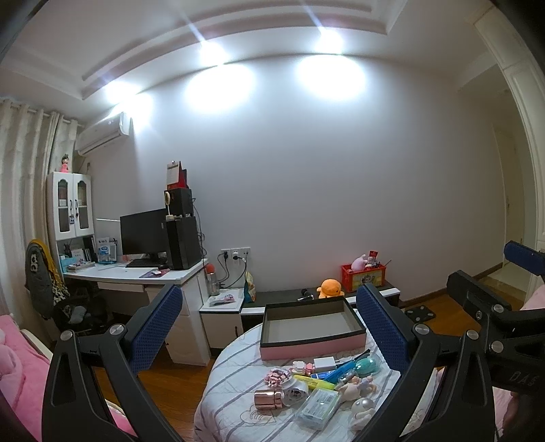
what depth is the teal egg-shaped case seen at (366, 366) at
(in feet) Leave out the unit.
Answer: 1.1
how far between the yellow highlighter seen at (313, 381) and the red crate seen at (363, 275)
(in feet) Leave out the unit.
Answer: 4.1
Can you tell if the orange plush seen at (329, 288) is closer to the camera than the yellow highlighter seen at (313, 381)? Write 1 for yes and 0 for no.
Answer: 0
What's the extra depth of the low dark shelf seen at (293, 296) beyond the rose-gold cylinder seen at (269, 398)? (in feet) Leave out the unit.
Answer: 4.1
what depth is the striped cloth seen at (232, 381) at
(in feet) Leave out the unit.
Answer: 1.2
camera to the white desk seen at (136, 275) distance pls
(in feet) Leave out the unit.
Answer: 4.1
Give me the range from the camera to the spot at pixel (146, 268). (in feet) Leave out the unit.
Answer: 4.8
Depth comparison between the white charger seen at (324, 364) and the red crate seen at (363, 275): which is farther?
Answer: red crate
